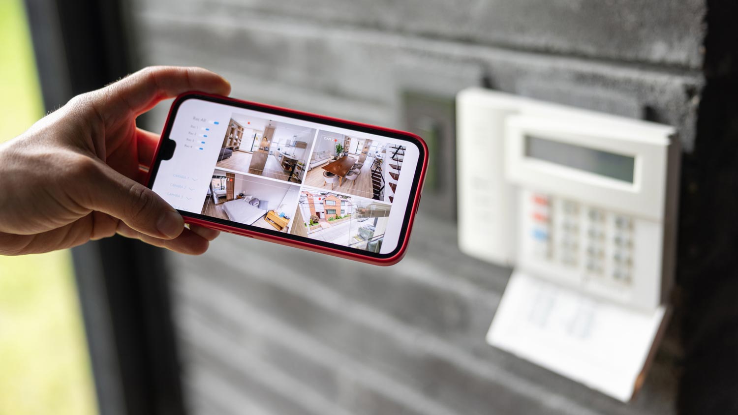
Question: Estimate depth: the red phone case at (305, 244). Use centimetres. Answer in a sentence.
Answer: Measured from the camera, the red phone case at (305, 244) is 49.5 cm away.

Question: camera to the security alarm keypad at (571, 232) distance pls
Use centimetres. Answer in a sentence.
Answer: Along the camera's viewing axis, the security alarm keypad at (571, 232) is 54.9 cm out.

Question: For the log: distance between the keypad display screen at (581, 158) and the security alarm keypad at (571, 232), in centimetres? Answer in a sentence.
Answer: The distance of the keypad display screen at (581, 158) from the security alarm keypad at (571, 232) is about 5.2 cm.

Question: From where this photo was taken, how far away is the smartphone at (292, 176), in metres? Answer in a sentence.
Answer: The smartphone at (292, 176) has a depth from the camera of 0.508 m.

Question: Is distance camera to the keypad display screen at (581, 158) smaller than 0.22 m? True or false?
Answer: false

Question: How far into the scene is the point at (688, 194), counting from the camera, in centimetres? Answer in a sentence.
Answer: The point at (688, 194) is at a depth of 50.8 cm.

